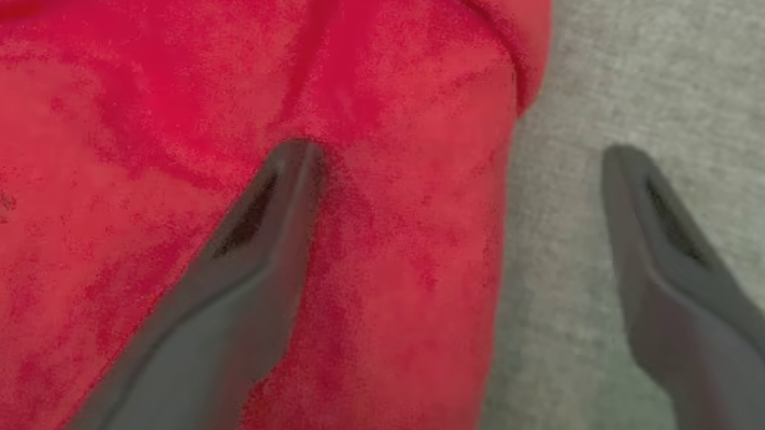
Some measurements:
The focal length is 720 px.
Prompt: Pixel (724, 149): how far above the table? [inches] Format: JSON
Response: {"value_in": 0.0}

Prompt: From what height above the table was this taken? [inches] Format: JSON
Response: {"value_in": 4.4}

